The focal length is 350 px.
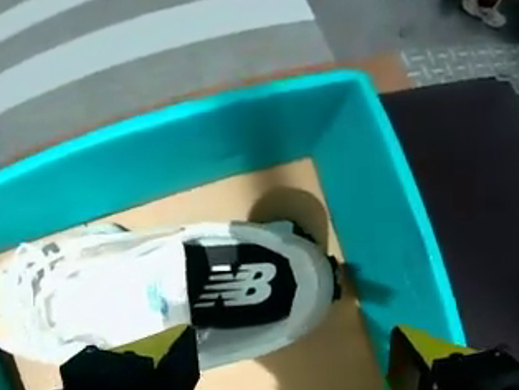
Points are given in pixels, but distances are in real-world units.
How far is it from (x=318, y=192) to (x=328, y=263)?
133mm

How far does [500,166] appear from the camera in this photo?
0.33 m

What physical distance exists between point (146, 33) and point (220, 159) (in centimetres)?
122.7

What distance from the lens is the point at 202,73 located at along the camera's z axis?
119.4cm

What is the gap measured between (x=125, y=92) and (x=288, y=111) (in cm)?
113.5

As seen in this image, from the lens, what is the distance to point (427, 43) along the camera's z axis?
4.237ft

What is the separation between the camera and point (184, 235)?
7.78 inches

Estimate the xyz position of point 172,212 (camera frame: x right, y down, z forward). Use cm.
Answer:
(-7.4, 1.5, 29.1)

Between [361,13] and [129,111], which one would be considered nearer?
[129,111]

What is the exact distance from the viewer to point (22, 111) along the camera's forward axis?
112.7cm

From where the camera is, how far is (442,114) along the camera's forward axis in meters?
0.34

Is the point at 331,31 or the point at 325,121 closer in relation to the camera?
the point at 325,121

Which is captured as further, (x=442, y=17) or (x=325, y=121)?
(x=442, y=17)

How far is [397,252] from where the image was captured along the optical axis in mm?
194

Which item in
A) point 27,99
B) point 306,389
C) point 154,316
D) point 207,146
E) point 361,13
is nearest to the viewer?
point 154,316

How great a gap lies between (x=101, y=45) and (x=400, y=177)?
4.555 ft

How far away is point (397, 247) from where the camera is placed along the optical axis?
193 millimetres

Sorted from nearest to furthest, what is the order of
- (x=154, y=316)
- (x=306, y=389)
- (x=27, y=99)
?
(x=154, y=316) → (x=306, y=389) → (x=27, y=99)

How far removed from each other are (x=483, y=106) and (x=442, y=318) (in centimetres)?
31.2

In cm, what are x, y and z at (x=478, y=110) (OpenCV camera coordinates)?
(26.0, -10.5, 34.9)

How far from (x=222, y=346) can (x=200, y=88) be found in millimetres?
1105

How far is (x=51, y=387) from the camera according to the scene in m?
0.25

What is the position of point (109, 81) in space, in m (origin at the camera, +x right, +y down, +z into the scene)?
(-0.564, -0.419, 1.168)
